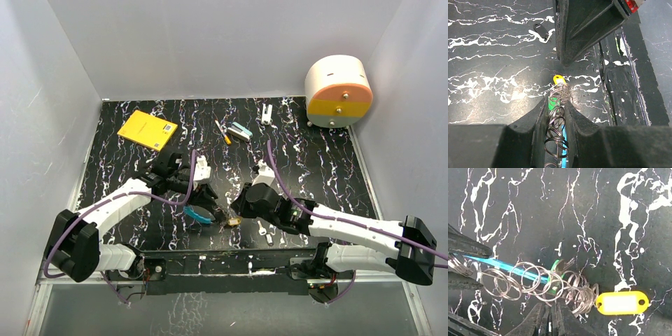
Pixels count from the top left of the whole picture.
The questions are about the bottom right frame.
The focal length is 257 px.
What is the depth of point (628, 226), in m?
0.246
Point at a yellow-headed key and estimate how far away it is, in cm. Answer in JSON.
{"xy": [622, 303], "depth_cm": 23.8}
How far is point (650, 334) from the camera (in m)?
0.241
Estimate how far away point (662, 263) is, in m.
0.231
